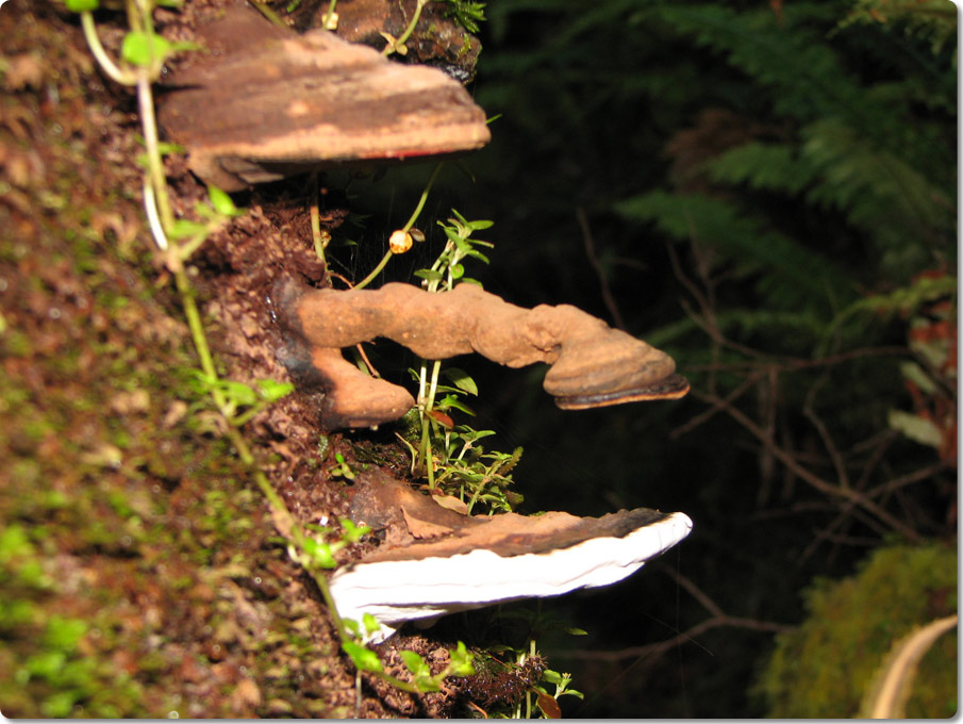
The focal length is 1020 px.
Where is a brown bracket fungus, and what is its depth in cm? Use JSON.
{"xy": [462, 331], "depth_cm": 34.6}
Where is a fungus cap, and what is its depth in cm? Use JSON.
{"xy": [305, 103], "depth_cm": 30.8}
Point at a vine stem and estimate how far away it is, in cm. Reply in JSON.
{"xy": [403, 229], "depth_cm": 38.5}
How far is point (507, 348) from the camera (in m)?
0.342
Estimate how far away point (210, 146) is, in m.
0.314
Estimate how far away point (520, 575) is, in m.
0.323
